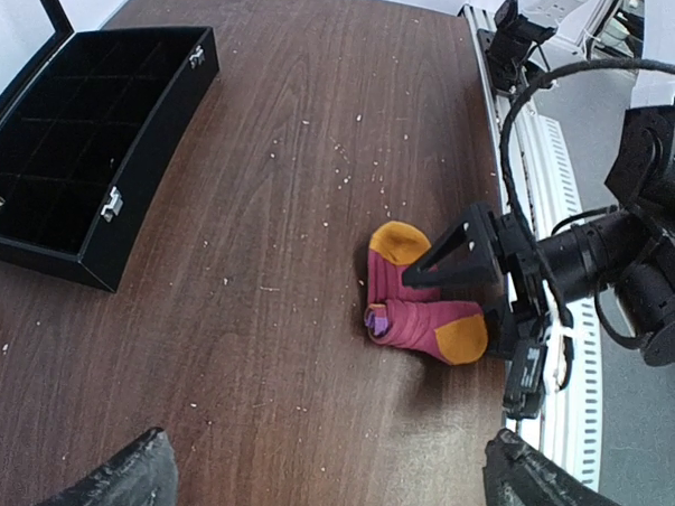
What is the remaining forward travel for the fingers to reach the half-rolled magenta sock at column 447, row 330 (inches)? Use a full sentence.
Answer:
The axial distance from the jaws to the half-rolled magenta sock at column 447, row 330 is 8 inches.
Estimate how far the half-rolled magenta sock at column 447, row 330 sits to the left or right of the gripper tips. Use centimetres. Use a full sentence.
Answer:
The lateral shift required before the jaws line up with the half-rolled magenta sock at column 447, row 330 is 10 centimetres right.
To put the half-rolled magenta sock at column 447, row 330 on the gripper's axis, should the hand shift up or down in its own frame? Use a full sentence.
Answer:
To aim directly at the half-rolled magenta sock at column 447, row 330, the end effector must shift, in its own frame, down.
